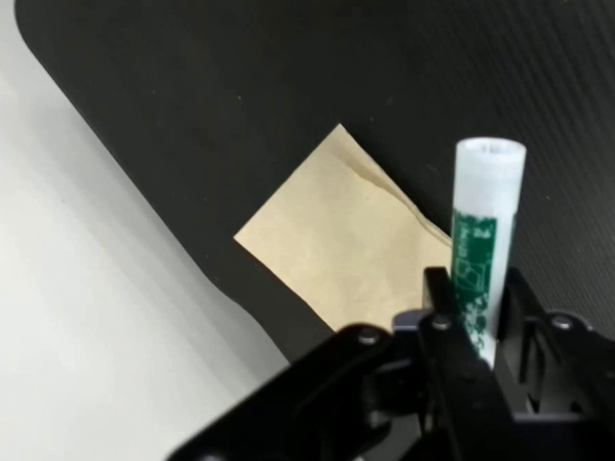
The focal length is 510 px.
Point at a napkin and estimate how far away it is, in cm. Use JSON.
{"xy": [346, 238], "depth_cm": 31.4}
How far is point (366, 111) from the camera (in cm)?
28.2
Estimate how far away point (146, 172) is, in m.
0.333
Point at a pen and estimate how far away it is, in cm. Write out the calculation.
Position in the image: (480, 195)
Opposite edges: (452, 247), (508, 255)
Span in the image = sqrt((508 - 452)^2 + (255 - 247)^2) = 57 px
Physical span ≈ 1.5 cm
Distance from the camera = focal length * physical span / span in the image = 510 * 1.5 / 57 = 13.4 cm
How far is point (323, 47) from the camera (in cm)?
27.3
